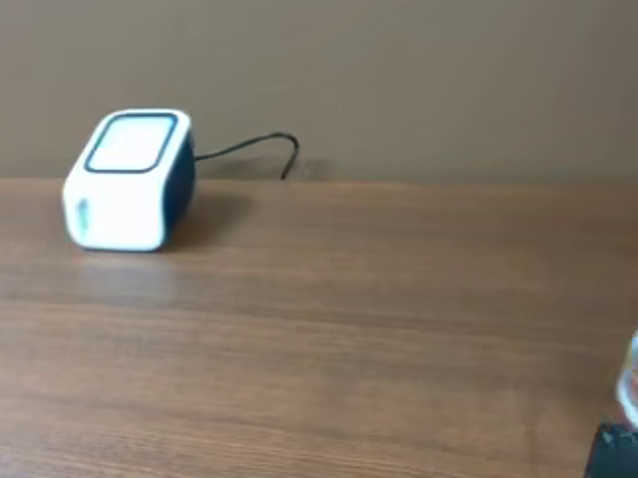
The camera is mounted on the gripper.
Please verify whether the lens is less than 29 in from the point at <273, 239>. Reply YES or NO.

YES

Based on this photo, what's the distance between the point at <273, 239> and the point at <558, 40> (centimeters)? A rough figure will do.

30 cm

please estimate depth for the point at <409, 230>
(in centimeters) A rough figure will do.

54 cm

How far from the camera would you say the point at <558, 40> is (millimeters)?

557 mm

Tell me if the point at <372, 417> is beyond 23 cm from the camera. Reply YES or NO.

YES

